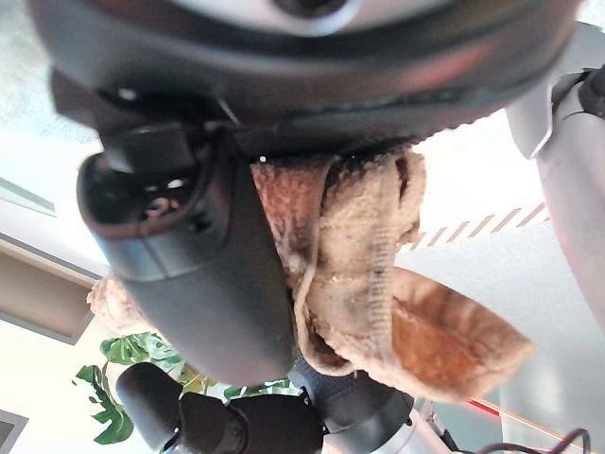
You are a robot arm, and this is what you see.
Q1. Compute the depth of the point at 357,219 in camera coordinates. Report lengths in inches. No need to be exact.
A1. I'd estimate 3 in.

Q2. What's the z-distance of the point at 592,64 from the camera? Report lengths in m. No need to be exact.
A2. 0.21 m from the camera.

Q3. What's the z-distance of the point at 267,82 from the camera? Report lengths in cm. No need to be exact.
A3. It's 5 cm away.

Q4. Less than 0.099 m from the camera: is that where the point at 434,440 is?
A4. No.

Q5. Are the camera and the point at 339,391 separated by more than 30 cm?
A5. No.

